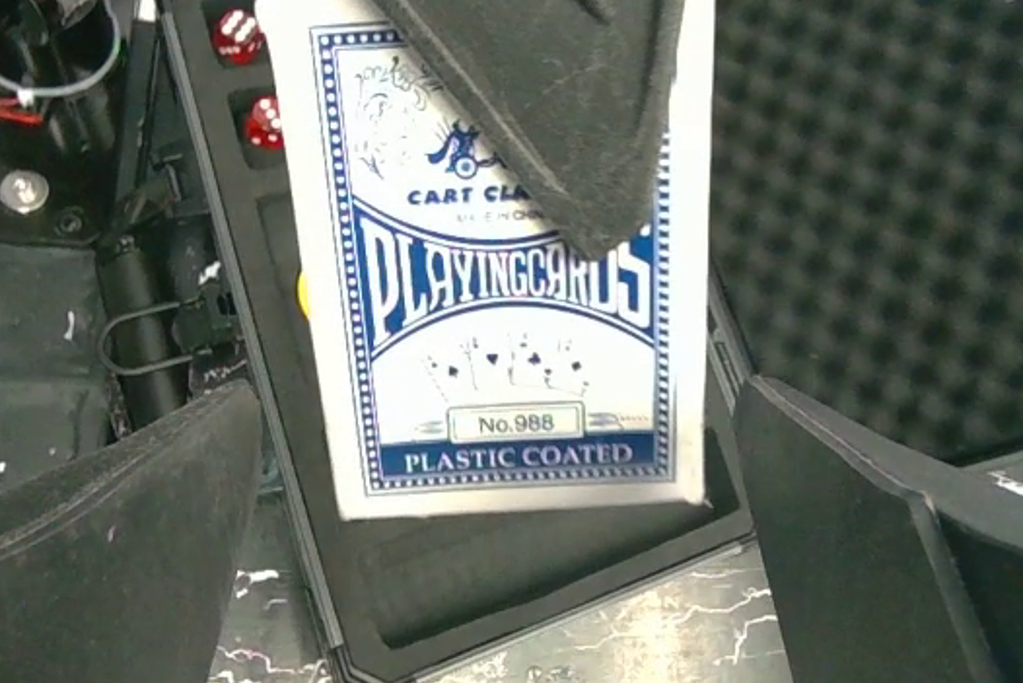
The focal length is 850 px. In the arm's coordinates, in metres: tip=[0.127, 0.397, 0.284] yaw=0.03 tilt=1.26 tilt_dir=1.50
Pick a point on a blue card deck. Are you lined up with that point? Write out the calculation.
Blue card deck: at (502, 296)
Spot straight below the gripper: (500, 390)
Error right in the picture ≈ -0.005 m
Error up in the picture ≈ 0.011 m
Picture right, in the arm's axes = (cos(yaw), sin(yaw)) = (cos(0.03), sin(0.03)) = (1.000, 0.030)
Picture up, in the arm's axes = (-sin(yaw), cos(yaw)) = (-0.030, 1.000)
Move = error right · picture right + error up · picture up = -0.005 · (1.000, 0.030) + 0.011 · (-0.030, 1.000) = (-0.005, 0.011) m
New position = tip + move = (0.127, 0.397) + (-0.005, 0.011) = (0.122, 0.408) m
Length of the move = √((-0.005)² + 0.011²) = 0.012 m
Lined up (within 0.02 m)? 0.012 < 0.02, so yes
